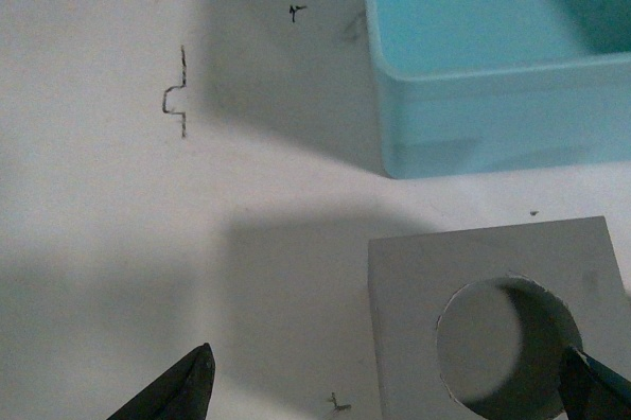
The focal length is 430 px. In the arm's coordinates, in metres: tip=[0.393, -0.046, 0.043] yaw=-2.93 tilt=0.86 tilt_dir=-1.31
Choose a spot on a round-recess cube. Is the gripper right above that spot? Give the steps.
Round-recess cube: pixel (415, 318)
Spot straight below the gripper: (364, 382)
Offset right in the image ≈ 0.016 m
Offset up in the image ≈ 0.017 m
Image right, in the arm's axes = (cos(yaw), sin(yaw)) = (cos(-2.93), sin(-2.93)) = (-0.978, -0.210)
Image up, in the arm's axes = (-sin(yaw), cos(yaw)) = (0.210, -0.978)
Move = offset right × image right + offset up × image up = 0.016 × (-0.978, -0.210) + 0.017 × (0.210, -0.978) = (-0.012, -0.020) m
Goal = tip + move = (0.393, -0.046) + (-0.012, -0.020) = (0.381, -0.066) m
Distance to move = √((-0.012)² + (-0.020)²) = 0.023 m
Lined up (within 0.02 m)? 0.023 ≥ 0.02, so no
